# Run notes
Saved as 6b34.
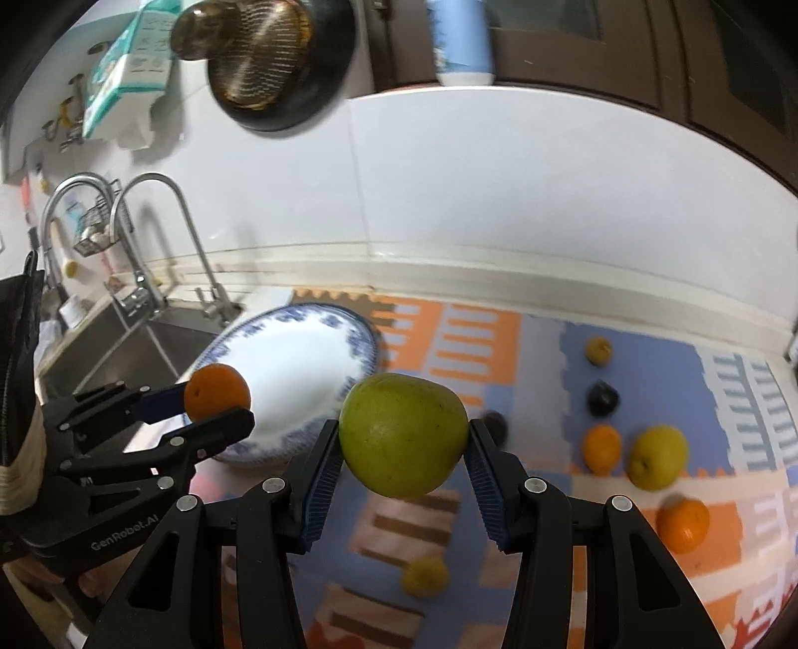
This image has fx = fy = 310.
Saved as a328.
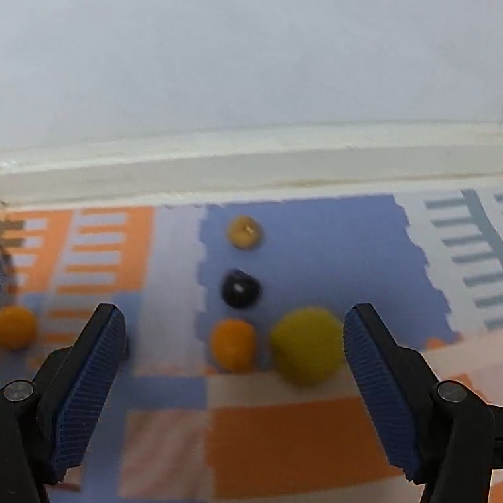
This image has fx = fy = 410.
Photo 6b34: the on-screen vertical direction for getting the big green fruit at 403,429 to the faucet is up
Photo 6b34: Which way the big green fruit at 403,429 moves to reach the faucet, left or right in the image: left.
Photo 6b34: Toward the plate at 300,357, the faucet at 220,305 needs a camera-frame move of 16.3 cm to the right, 7.1 cm down and 8.6 cm back.
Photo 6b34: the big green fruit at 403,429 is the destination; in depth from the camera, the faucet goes closer
